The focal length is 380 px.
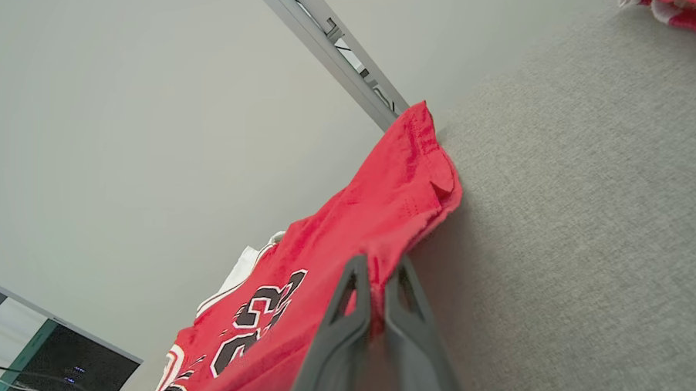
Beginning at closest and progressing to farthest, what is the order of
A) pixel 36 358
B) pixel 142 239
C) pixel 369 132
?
pixel 369 132 → pixel 142 239 → pixel 36 358

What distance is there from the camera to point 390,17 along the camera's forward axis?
625mm

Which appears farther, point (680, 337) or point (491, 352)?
point (491, 352)

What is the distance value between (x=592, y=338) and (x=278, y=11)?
2.097ft

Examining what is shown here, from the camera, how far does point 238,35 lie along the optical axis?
65.0cm

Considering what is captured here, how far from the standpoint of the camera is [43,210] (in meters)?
0.84

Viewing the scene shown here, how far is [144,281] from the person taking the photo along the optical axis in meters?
0.94

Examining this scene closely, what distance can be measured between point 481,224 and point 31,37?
80.4 centimetres

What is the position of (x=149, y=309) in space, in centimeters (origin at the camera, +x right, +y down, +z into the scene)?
(-50.5, 29.2, 98.8)

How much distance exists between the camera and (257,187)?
0.80m

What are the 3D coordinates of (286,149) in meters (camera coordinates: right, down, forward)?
(-0.119, -0.088, 0.752)

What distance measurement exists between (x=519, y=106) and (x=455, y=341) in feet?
0.63

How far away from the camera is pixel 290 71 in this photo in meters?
0.68

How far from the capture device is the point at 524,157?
23.5cm

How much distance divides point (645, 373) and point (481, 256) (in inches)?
3.69

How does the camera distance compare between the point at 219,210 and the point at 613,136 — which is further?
the point at 219,210

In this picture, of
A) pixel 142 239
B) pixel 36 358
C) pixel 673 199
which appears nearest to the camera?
pixel 673 199

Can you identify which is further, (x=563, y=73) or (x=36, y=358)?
(x=36, y=358)

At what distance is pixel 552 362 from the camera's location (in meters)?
0.14

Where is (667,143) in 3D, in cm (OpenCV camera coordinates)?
(15.0, -2.5, 16.7)

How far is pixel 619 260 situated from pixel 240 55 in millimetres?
654

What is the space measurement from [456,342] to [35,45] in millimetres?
826

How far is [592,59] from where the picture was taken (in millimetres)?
258
